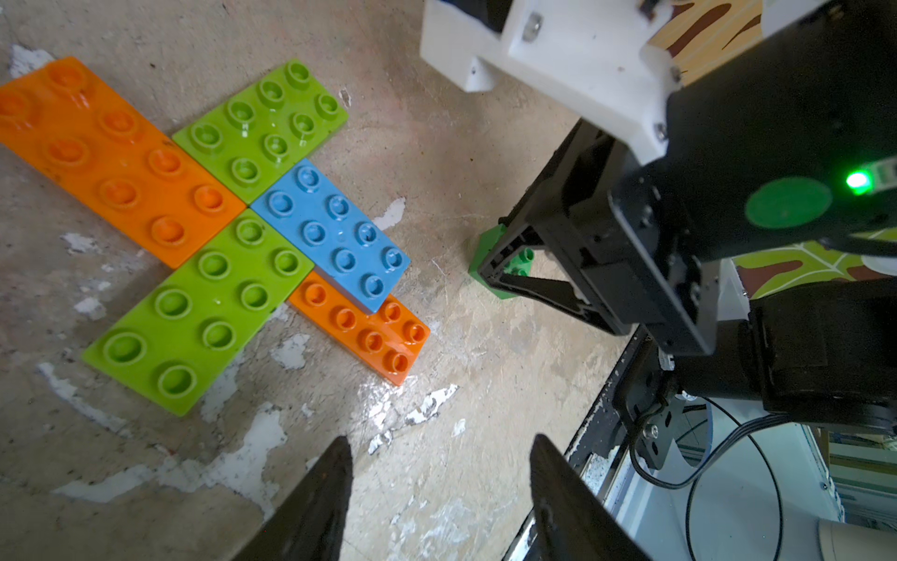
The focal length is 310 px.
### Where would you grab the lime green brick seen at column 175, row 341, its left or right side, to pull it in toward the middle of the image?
Right

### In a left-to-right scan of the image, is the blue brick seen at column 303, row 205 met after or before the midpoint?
Before

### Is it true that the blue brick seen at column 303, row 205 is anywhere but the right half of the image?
Yes

